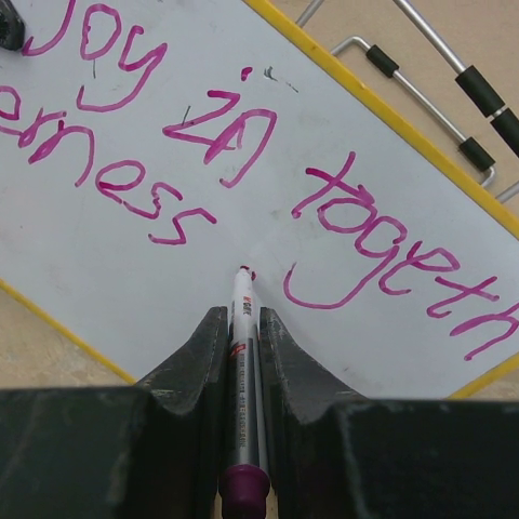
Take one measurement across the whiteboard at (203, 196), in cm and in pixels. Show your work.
Physical size ≈ 26.6 cm
Endpoints: (13, 53), (466, 393)
Size in the image = √((466 − 13)² + (393 − 53)²) = 566 px
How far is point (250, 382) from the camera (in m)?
0.107
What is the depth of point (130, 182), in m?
0.201
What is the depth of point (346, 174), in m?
0.175
